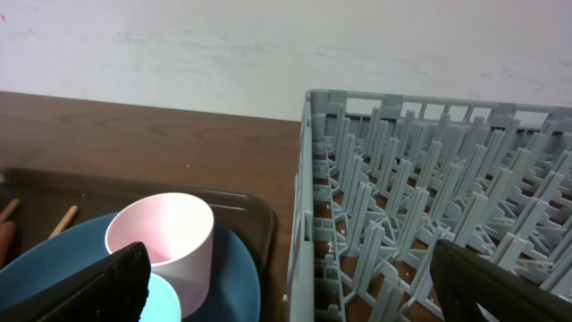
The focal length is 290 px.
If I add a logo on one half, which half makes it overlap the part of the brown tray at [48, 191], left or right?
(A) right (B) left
B
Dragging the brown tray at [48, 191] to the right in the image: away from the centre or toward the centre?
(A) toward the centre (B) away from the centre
A
